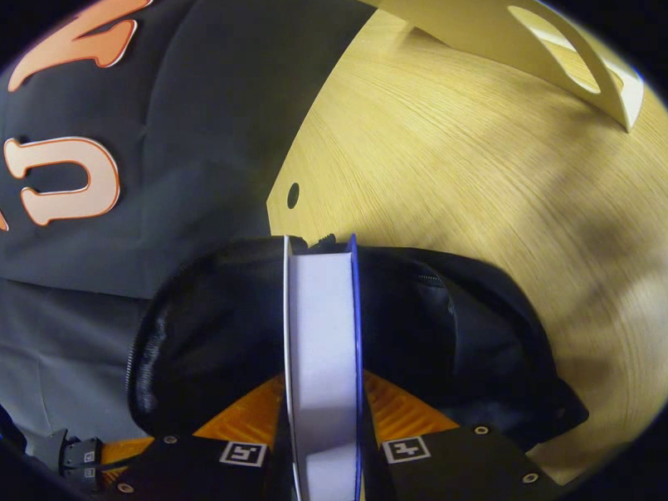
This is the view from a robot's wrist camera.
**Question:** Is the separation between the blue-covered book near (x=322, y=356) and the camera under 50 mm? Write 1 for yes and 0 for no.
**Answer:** 0

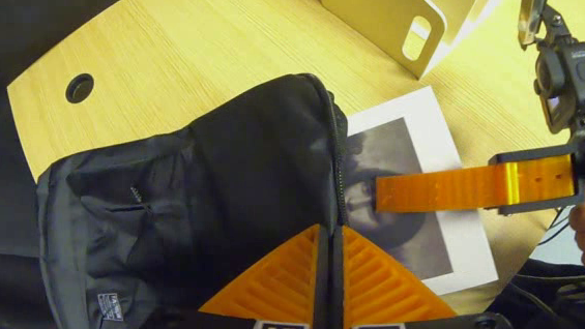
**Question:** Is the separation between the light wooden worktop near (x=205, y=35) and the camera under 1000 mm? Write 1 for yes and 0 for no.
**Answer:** 1

